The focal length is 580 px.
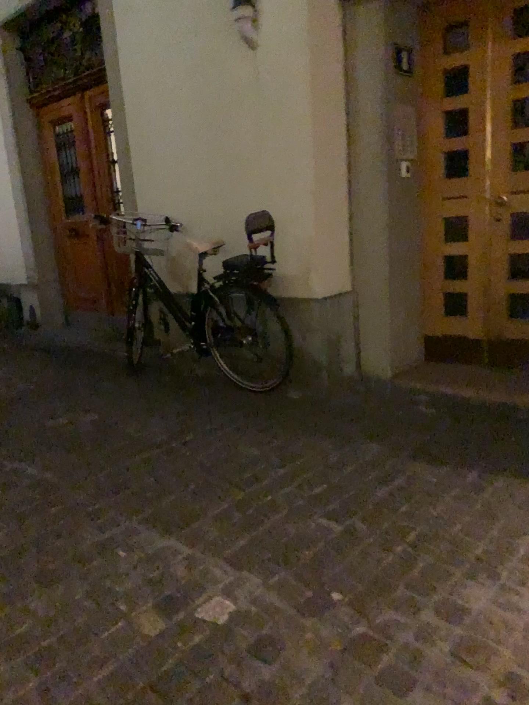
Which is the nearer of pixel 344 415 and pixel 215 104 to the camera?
pixel 344 415

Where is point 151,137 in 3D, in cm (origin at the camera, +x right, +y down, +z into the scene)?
(-78, -145, 408)

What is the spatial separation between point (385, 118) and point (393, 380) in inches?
59.8

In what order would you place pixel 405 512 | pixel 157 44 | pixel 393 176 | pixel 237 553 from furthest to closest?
1. pixel 157 44
2. pixel 393 176
3. pixel 405 512
4. pixel 237 553

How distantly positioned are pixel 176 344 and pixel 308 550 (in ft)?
8.87

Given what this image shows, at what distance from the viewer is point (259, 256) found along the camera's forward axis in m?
3.45

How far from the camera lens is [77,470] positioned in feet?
8.88

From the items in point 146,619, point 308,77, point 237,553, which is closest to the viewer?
point 146,619

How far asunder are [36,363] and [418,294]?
2957mm

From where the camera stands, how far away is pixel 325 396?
3406 mm

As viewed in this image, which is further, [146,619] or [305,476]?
[305,476]

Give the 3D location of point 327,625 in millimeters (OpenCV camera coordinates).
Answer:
(184, 800, 1662)

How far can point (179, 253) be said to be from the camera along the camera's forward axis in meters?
3.74

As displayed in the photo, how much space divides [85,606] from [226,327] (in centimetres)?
216

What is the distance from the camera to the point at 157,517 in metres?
2.27

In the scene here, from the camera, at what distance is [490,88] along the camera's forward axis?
3244 millimetres

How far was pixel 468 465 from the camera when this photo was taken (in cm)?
253

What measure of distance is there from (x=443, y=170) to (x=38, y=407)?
9.36 feet

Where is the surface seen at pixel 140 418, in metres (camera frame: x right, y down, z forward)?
(-0.69, 0.42, 3.30)

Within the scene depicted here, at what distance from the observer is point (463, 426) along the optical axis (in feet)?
9.55

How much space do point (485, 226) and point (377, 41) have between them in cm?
121

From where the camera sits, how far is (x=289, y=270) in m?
3.46
